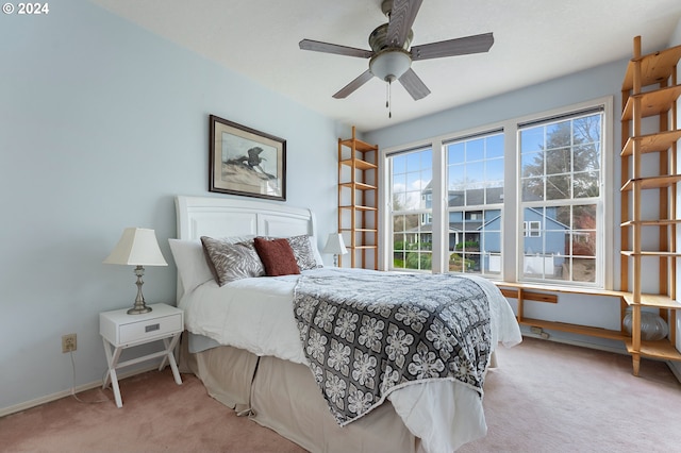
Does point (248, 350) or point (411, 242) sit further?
point (411, 242)

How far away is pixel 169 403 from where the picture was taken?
1964 mm

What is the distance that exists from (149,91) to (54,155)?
2.79ft

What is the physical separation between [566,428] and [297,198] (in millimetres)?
3157

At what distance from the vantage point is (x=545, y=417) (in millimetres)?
1820

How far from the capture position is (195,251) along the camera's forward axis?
95.4 inches

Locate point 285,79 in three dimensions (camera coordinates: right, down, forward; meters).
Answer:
(-0.58, -1.56, 3.23)

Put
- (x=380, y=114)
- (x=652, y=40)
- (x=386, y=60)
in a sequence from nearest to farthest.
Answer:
(x=386, y=60), (x=652, y=40), (x=380, y=114)

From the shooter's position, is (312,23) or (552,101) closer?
(312,23)

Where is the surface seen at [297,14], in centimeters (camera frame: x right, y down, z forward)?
(-32, -158, 227)

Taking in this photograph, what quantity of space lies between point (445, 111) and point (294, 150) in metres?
2.06

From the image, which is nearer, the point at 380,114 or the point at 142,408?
the point at 142,408

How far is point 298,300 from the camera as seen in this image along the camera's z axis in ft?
5.58

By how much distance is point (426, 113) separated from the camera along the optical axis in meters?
4.13

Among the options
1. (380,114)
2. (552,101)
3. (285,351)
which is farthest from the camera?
(380,114)

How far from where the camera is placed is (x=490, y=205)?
372cm

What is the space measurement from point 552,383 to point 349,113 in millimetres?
3597

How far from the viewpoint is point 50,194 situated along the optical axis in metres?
2.01

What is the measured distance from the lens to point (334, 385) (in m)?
1.40

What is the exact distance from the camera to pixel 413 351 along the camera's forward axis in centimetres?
122

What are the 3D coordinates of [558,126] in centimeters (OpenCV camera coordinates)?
(238, -110, 334)

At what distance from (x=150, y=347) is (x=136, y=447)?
3.42ft

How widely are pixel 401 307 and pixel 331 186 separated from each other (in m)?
3.17
